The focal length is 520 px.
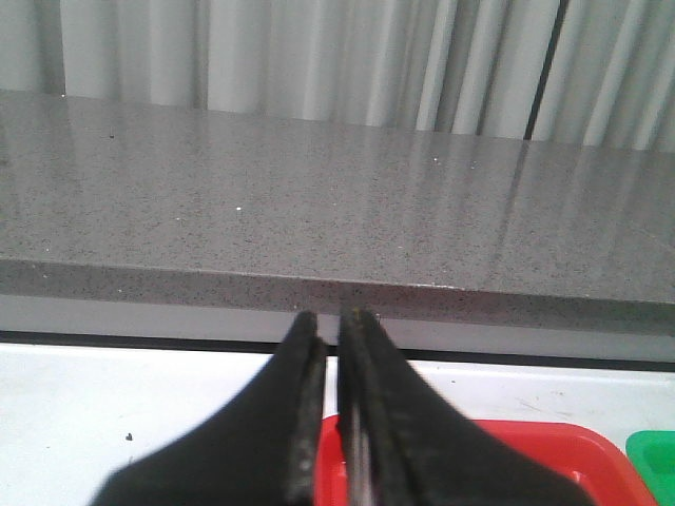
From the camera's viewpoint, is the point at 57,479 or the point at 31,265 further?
the point at 31,265

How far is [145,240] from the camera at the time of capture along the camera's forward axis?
1.785 ft

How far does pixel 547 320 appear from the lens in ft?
1.784

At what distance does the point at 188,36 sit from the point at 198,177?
1.518ft

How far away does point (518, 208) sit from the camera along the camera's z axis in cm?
75.2

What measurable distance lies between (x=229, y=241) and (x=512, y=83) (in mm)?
789

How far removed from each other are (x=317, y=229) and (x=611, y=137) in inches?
34.30

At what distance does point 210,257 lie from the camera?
526 mm

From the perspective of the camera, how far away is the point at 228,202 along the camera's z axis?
0.662 metres

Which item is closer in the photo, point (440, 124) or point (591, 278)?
point (591, 278)

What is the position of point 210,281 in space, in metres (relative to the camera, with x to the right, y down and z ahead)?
(-0.125, 0.051, 0.506)

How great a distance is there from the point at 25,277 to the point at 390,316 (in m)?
0.356

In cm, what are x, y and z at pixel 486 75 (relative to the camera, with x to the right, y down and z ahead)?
(31.3, -32.5, 109.6)

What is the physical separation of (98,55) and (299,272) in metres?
0.797

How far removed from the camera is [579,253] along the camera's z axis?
0.631 metres

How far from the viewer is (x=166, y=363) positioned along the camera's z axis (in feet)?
1.702

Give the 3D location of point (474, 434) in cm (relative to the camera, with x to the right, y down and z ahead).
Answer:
(1.9, 2.8, 7.1)

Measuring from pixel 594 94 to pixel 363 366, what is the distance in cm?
120.6

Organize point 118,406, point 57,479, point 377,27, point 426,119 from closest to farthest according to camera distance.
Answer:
point 57,479, point 118,406, point 377,27, point 426,119

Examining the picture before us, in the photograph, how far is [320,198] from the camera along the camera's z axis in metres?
0.707

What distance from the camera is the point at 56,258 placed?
49.3 centimetres

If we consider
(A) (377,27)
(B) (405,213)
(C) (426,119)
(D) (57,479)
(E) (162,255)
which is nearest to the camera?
(D) (57,479)
